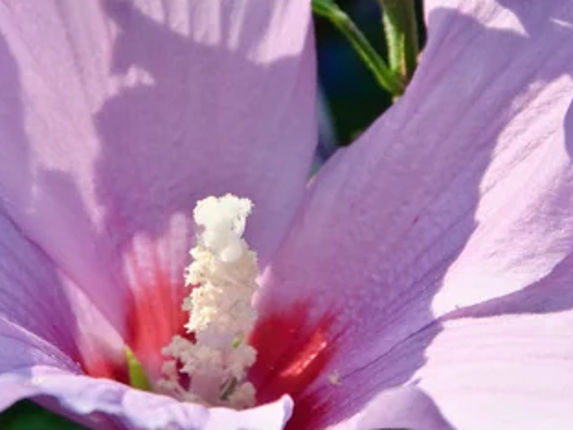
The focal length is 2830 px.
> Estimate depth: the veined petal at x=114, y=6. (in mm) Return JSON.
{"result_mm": 254}
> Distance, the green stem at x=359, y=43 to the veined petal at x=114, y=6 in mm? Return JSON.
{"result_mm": 23}
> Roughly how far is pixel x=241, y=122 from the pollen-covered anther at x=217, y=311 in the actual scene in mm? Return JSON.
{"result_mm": 17}
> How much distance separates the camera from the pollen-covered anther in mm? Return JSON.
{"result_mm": 254}
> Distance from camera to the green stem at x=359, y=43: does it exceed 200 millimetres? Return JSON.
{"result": true}
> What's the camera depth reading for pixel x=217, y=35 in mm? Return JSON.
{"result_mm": 255}
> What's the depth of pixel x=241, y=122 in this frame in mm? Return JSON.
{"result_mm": 257}
